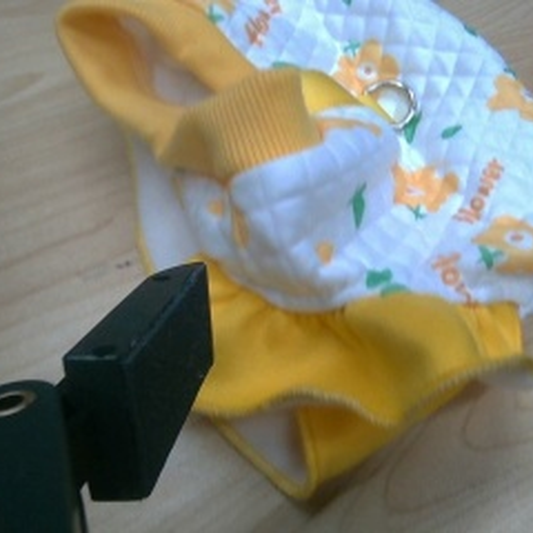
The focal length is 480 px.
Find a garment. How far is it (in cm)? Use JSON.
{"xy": [438, 167], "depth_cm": 17.4}
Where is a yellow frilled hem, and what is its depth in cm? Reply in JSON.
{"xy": [363, 356], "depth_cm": 12.2}
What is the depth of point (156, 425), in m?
0.071
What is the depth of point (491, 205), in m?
0.155
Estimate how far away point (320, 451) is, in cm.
12.2
